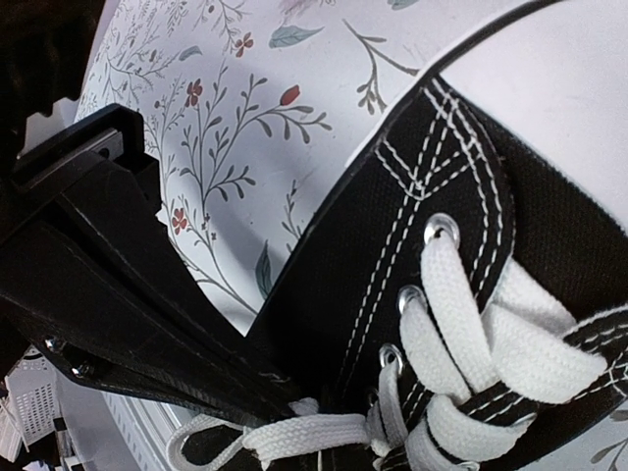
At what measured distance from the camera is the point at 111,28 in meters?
0.338

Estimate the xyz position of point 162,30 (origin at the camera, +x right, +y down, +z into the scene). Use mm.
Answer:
(-129, -170, 225)

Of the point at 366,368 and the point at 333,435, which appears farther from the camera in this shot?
the point at 366,368

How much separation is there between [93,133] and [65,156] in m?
0.015

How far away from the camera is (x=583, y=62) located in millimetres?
68

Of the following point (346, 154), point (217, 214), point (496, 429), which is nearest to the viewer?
point (496, 429)

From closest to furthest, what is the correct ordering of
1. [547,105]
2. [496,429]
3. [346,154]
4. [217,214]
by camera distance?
[496,429] < [547,105] < [346,154] < [217,214]

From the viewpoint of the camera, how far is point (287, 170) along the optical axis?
13.3 centimetres

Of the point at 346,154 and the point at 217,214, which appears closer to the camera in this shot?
the point at 346,154

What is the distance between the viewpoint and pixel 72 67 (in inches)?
1.77

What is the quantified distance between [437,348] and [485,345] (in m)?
0.011

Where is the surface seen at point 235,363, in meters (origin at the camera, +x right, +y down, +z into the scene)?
(-0.019, 0.030, 0.073)

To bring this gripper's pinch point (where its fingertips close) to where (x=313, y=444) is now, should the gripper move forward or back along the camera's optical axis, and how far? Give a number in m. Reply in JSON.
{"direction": "back", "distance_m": 0.030}

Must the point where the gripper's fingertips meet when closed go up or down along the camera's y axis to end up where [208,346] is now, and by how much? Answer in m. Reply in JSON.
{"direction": "up", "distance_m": 0.026}

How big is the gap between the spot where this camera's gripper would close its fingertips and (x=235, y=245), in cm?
8.3

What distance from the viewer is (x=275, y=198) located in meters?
0.137

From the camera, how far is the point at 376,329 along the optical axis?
8.7cm

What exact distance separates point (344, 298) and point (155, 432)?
21.8cm

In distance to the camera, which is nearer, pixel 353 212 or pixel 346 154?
pixel 353 212

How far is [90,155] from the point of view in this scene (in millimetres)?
77

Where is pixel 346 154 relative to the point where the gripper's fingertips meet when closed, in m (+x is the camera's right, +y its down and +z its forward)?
(0.010, -0.081, 0.024)

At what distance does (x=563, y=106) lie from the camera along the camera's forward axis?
0.074m

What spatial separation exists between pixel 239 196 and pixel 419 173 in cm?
9.7

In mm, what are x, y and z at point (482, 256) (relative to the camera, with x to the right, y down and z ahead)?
(36, 5, 66)

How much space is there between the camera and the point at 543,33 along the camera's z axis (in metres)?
0.075

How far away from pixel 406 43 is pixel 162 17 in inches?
9.55

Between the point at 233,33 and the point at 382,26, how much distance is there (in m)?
0.096
